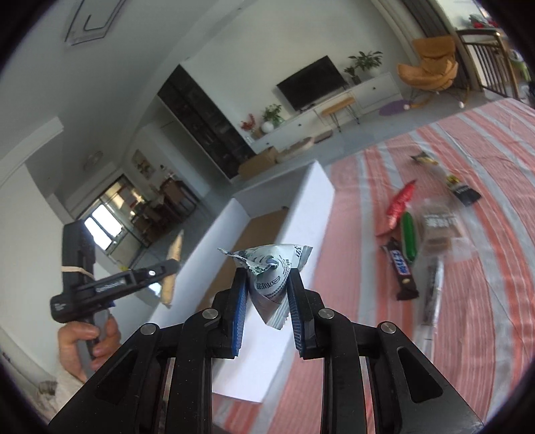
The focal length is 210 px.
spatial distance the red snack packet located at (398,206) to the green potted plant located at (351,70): 269.9 centimeters
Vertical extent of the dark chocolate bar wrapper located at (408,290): 1.7 centimeters
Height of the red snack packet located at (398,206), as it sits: 2.6 centimeters
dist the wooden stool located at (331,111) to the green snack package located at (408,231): 243.0 centimeters
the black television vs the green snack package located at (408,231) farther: the black television
